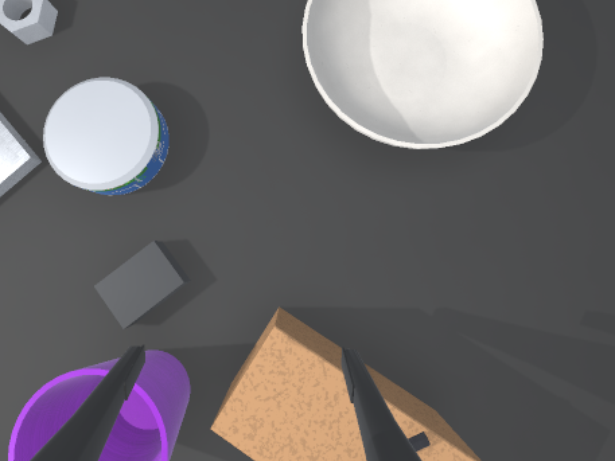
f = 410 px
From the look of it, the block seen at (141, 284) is twenty-nine centimetres from the camera.
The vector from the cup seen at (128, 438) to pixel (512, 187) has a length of thirty-three centimetres.
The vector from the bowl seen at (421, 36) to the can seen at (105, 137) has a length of twenty-six centimetres.
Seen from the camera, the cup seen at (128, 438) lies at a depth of twenty-nine centimetres.
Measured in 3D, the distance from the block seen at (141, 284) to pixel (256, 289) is eight centimetres.
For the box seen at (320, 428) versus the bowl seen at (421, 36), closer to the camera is the box.
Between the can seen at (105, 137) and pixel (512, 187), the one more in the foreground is the can seen at (105, 137).
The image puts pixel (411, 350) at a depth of thirty-two centimetres.
